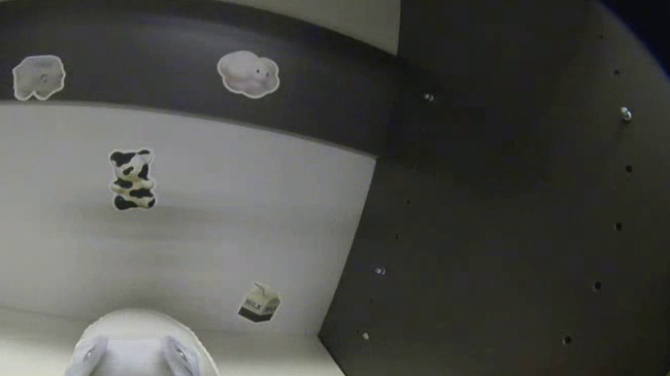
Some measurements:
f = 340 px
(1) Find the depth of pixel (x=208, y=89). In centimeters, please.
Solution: 23.6 cm
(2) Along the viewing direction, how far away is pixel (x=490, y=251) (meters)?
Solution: 0.189 m
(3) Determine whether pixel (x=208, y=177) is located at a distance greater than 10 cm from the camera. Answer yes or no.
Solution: Yes
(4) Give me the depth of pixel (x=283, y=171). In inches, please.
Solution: 10.9 in
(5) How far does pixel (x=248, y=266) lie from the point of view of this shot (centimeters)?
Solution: 27.8 cm
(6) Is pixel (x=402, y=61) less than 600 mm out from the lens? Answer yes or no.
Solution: Yes
